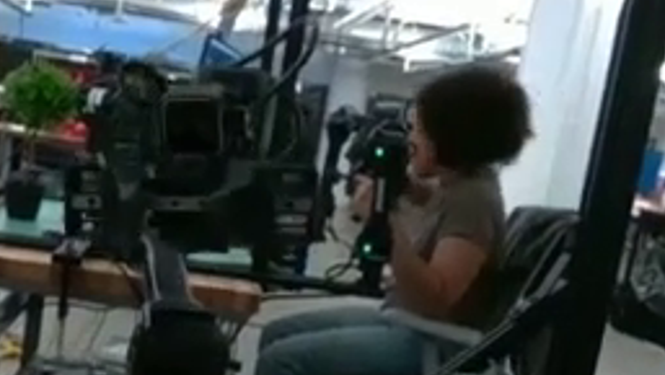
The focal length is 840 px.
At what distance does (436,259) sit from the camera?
192.8cm

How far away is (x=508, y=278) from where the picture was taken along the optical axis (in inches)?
77.77

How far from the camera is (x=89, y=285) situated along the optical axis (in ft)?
5.600

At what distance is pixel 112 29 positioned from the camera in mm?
5311

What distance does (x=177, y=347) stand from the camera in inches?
29.00

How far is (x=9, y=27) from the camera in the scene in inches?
207.64

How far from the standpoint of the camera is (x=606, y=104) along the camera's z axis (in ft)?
2.571

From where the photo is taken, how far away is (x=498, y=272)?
1.983 m
